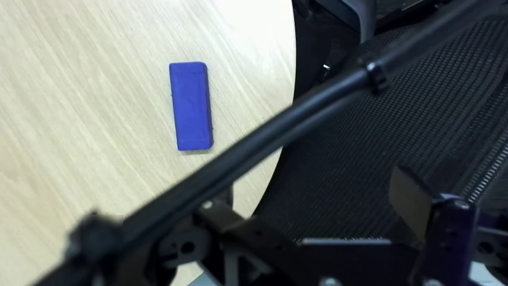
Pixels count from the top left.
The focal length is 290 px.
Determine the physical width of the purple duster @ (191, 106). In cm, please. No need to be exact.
5 cm
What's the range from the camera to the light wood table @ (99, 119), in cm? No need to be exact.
44 cm.
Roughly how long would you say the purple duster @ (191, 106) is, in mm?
I'd guess 125 mm.
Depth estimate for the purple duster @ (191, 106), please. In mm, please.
Around 415 mm.
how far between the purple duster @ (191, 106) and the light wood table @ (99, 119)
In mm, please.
Close to 147 mm.
